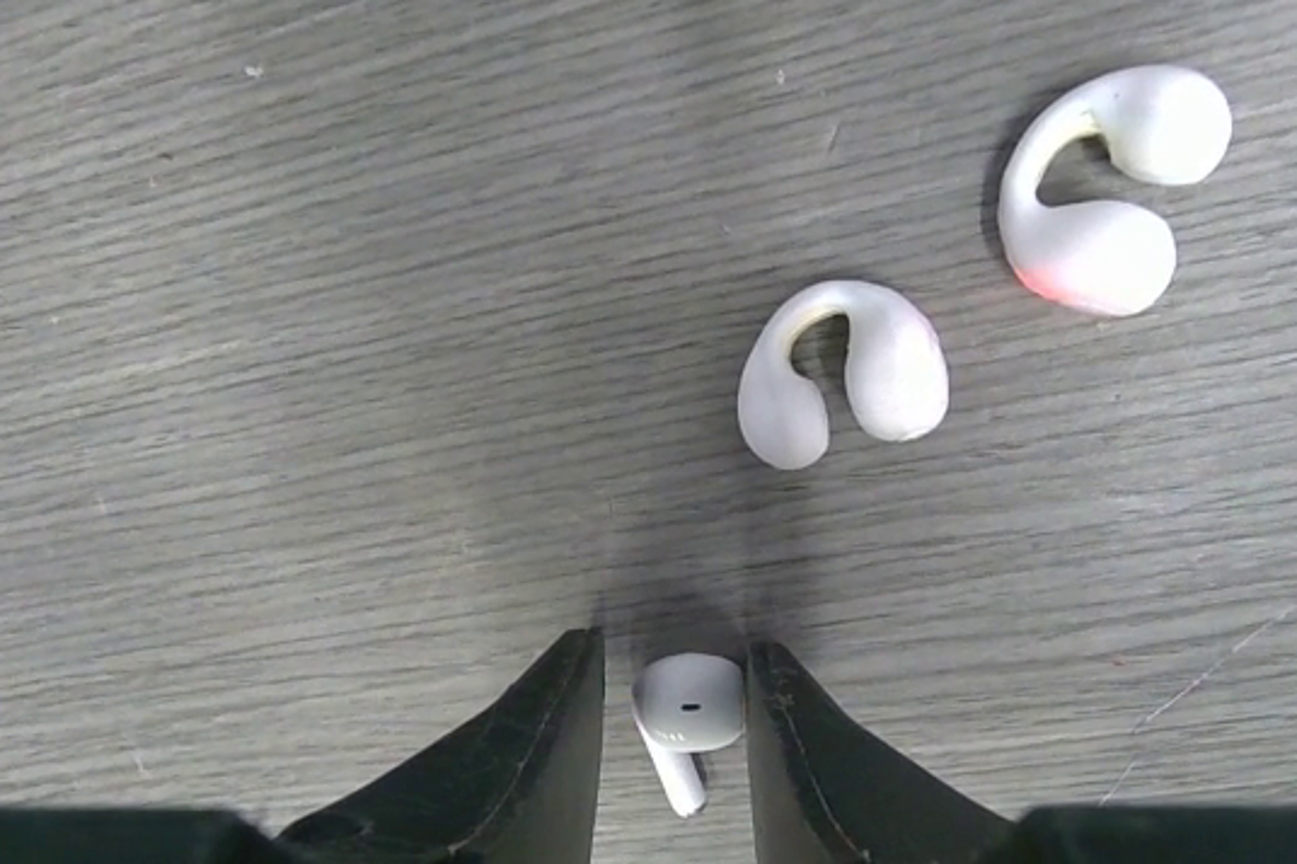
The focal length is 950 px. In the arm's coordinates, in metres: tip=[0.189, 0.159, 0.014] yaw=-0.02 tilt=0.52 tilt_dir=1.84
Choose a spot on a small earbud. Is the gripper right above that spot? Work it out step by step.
Small earbud: at (688, 698)
Going straight down, the gripper lands at: (670, 672)
Error right in the picture ≈ 0.003 m
Error up in the picture ≈ -0.003 m
Picture right, in the arm's axes = (cos(yaw), sin(yaw)) = (cos(-0.02), sin(-0.02)) = (1.000, -0.020)
Picture up, in the arm's axes = (-sin(yaw), cos(yaw)) = (0.020, 1.000)
Move = error right × picture right + error up × picture up = 0.003 × (1.000, -0.020) + (-0.003) × (0.020, 1.000) = (0.003, -0.003) m
New position = tip + move = (0.189, 0.159) + (0.003, -0.003) = (0.192, 0.156) m
Length of the move = √(0.003² + (-0.003)²) = 0.004 m
Lined up (within 0.02 m)? 0.004 < 0.02, so yes
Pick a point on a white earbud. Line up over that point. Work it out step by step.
White earbud: at (1097, 255)
Going straight down, the gripper lands at: (670, 672)
Error right in the picture ≈ 0.053 m
Error up in the picture ≈ 0.065 m
Picture right, in the arm's axes = (cos(yaw), sin(yaw)) = (cos(-0.02), sin(-0.02)) = (1.000, -0.020)
Picture up, in the arm's axes = (-sin(yaw), cos(yaw)) = (0.020, 1.000)
Move = error right × picture right + error up × picture up = 0.053 × (1.000, -0.020) + 0.065 × (0.020, 1.000) = (0.054, 0.064) m
New position = tip + move = (0.189, 0.159) + (0.054, 0.064) = (0.243, 0.223) m
Length of the move = √(0.054² + 0.064²) = 0.084 m
Already lined up (within 0.02 m)? 0.084 ≥ 0.02, so no
